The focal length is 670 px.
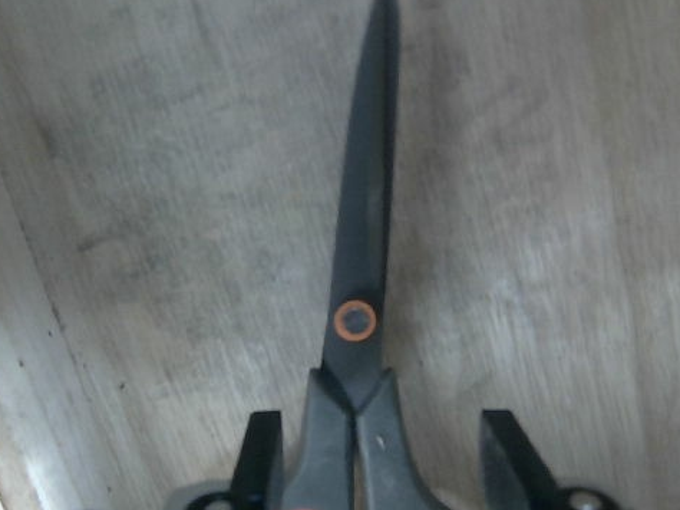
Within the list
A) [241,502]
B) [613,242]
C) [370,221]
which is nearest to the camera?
[241,502]

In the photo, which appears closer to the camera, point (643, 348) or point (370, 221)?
point (370, 221)

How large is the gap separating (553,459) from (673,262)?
2.50 inches

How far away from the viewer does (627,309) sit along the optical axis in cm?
18.0

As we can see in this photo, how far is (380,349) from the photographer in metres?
0.161

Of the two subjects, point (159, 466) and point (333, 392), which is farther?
point (159, 466)

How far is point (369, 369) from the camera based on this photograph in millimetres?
161

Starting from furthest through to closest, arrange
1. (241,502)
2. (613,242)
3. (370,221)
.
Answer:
(613,242)
(370,221)
(241,502)

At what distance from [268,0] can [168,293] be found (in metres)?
0.081

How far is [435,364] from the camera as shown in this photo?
0.185 meters

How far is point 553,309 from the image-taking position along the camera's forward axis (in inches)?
7.11

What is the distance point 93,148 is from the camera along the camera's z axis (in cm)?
17.7

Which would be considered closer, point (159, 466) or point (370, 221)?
point (370, 221)

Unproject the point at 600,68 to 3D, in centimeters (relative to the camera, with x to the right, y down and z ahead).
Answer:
(6.5, -4.6, 16.9)

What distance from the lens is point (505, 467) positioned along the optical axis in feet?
0.430

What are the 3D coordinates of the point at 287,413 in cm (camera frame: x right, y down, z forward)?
(-1.5, 4.5, 18.9)

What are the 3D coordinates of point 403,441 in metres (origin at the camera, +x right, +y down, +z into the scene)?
(0.016, 0.046, 0.165)

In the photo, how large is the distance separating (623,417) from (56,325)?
0.160 metres

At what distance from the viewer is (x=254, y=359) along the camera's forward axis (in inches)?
7.35

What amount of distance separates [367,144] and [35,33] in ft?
0.300

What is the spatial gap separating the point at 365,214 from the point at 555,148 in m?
0.055

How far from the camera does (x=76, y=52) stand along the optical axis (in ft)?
0.566

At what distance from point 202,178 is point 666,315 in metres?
0.129
